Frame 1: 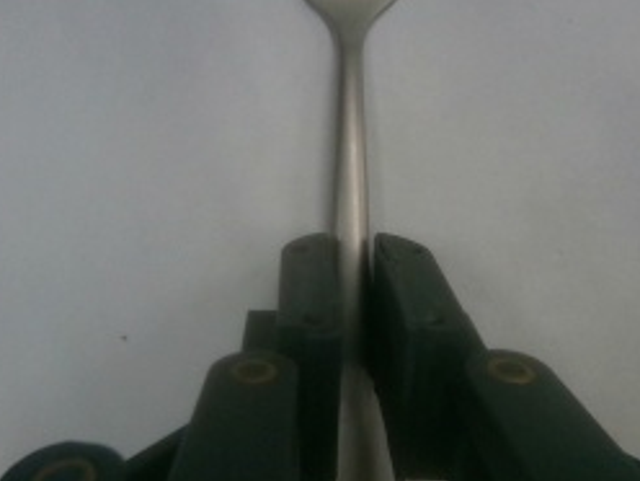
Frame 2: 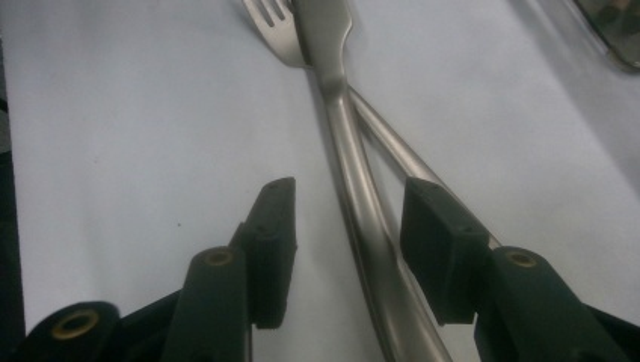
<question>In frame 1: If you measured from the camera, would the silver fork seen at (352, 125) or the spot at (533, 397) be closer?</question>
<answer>The spot at (533, 397) is nearer.</answer>
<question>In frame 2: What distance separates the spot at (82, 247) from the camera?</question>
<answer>It's roughly 12.6 centimeters from the lens.</answer>
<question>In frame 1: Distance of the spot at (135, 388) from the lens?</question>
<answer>Around 11.0 centimeters.</answer>
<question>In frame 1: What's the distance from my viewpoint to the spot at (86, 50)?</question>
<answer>Roughly 12.0 centimeters from the viewpoint.</answer>
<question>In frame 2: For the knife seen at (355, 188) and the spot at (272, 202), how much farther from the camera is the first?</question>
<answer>Roughly 3.9 centimeters farther from the camera.</answer>
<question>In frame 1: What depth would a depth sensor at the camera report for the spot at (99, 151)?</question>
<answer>The depth is 11.7 centimeters.</answer>
